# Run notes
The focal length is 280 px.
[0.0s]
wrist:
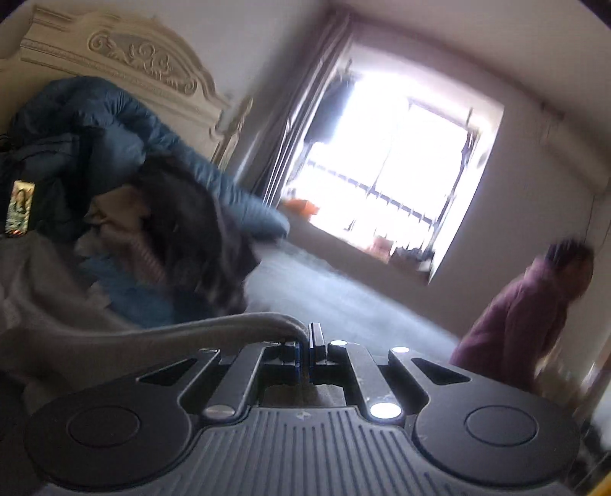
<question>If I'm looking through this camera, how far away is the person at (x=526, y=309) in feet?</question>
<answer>roughly 2.4 feet</answer>
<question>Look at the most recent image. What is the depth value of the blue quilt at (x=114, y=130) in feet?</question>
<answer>roughly 2.4 feet</answer>
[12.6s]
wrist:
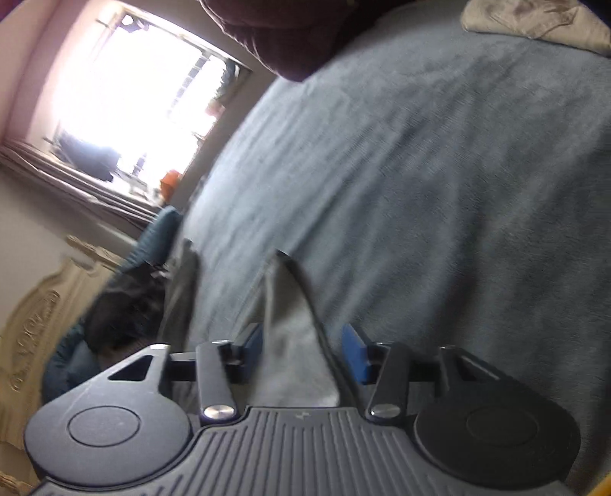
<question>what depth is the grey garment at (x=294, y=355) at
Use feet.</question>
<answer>roughly 0.8 feet</answer>
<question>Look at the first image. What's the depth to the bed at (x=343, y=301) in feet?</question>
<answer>roughly 4.0 feet</answer>
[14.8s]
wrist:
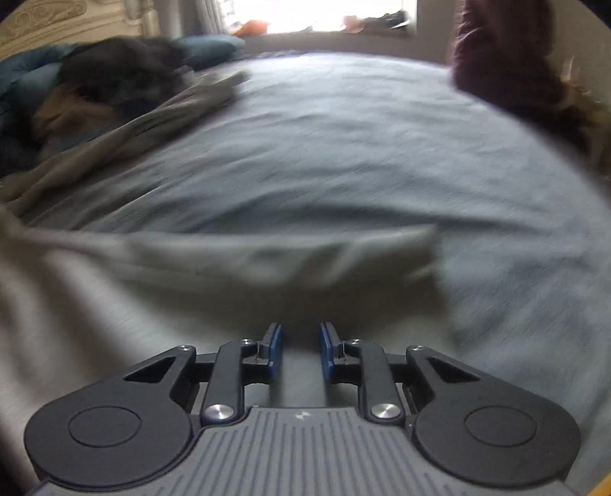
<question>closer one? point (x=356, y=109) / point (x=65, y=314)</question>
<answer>point (x=65, y=314)</answer>
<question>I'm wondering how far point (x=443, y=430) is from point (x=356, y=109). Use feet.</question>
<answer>roughly 1.7 feet</answer>
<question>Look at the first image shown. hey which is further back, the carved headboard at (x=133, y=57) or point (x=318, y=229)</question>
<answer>point (x=318, y=229)</answer>
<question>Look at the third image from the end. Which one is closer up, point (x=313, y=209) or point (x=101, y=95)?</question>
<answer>point (x=101, y=95)</answer>
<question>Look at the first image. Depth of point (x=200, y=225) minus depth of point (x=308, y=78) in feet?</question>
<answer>roughly -4.3 feet</answer>
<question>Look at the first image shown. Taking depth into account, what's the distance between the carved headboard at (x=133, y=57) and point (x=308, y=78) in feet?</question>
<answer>roughly 4.9 feet</answer>
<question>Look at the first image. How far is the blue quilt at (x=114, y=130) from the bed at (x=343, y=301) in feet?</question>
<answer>roughly 3.7 feet</answer>
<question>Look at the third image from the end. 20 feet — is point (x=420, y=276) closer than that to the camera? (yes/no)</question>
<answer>yes</answer>
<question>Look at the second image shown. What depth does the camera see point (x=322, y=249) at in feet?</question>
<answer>roughly 0.9 feet</answer>
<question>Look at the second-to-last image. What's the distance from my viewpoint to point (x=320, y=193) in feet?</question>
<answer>roughly 1.1 feet</answer>
